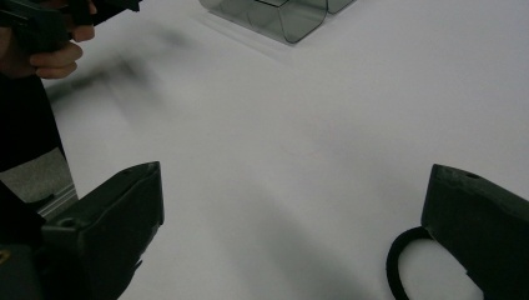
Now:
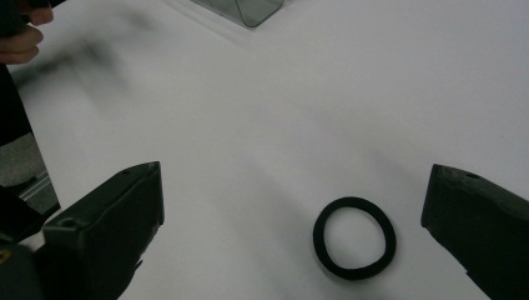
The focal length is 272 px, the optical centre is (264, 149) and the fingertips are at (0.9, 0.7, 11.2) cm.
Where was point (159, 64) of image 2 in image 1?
[194, 80]
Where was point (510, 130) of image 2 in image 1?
out of view
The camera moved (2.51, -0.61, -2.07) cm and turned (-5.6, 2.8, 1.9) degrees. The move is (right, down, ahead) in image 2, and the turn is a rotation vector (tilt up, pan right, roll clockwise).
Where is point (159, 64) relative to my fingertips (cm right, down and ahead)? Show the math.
Match in image 1: (194, 80)
Lens distortion: small, but there's too little parallax to triangulate reliably
Depth by eye ≈ 30.4 cm
Right of the camera = (x − centre x) × depth / focal length = (159 − 264) × 30.4 / 272 = -11.7 cm
Down from the camera = (y − centre y) × depth / focal length = (64 − 149) × 30.4 / 272 = -9.5 cm
From the fingertips = (right, down, depth) − fingertips = (-11.7, -9.5, 30.4) − (0.9, 0.7, 11.2) = (-12.6, -10.2, 19.2) cm
Between the fingers? no
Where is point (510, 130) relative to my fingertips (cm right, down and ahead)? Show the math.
Match in image 1: out of view, so can't triangulate
Depth by eye ≈ 16.6 cm
Right of the camera ≈ 15.2 cm
Down from the camera ≈ -1.2 cm
From the fingertips = (right, down, depth) − fingertips = (15.2, -1.2, 16.6) − (0.9, 0.7, 11.2) = (14.3, -1.9, 5.4) cm
Between the fingers? no
